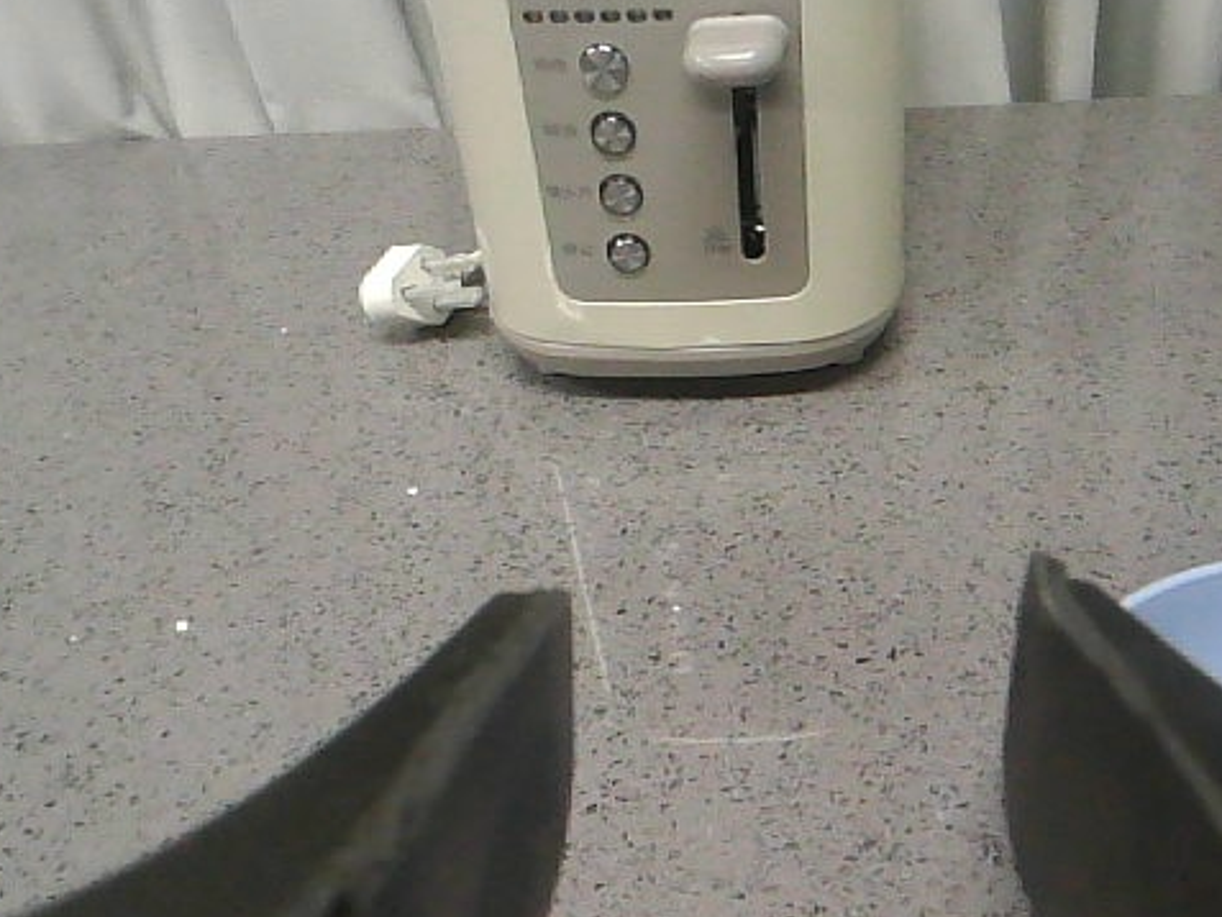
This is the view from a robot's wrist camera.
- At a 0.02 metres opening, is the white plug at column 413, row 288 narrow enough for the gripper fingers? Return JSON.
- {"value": false}
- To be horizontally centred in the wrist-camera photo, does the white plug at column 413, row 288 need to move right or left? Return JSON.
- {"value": "right"}
